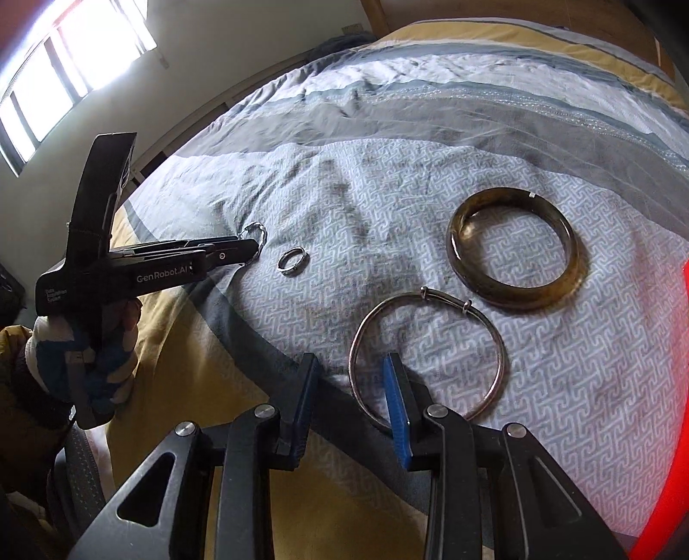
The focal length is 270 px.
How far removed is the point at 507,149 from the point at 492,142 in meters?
0.014

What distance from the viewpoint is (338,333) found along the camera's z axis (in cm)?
12.4

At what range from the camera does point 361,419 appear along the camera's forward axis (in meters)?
0.101

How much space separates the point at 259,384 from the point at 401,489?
84mm

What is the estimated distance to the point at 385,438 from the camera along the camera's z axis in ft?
0.308

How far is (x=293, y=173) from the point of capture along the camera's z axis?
0.224 m

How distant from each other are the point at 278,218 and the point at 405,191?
0.094m

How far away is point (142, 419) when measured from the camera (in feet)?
0.443

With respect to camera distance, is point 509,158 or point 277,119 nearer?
point 509,158

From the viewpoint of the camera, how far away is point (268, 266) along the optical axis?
16.5 centimetres

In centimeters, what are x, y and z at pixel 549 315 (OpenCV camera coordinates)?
(8.9, 1.0, 9.5)

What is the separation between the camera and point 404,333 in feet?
0.379

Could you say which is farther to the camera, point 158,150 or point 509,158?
point 158,150

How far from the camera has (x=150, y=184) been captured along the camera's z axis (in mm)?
502

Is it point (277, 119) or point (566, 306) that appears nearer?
point (566, 306)

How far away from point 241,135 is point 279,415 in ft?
1.715

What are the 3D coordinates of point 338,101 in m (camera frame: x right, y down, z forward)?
(-0.020, -0.311, 0.348)
